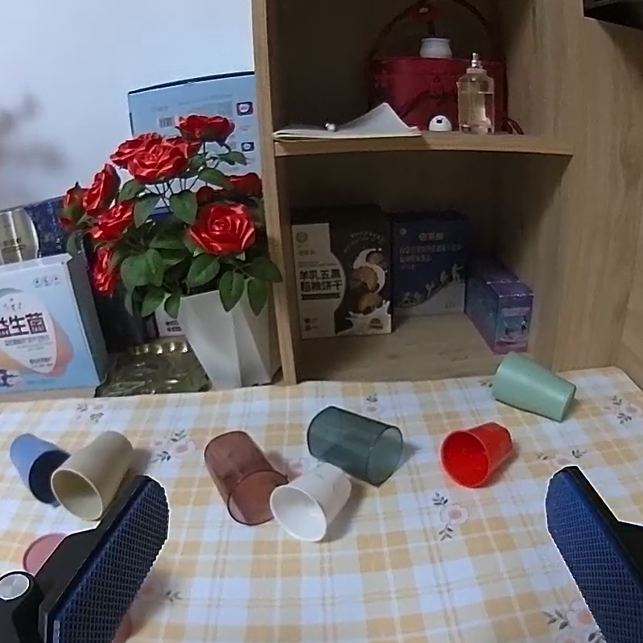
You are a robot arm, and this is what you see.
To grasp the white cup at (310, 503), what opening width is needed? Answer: That'd be about 0.058 m.
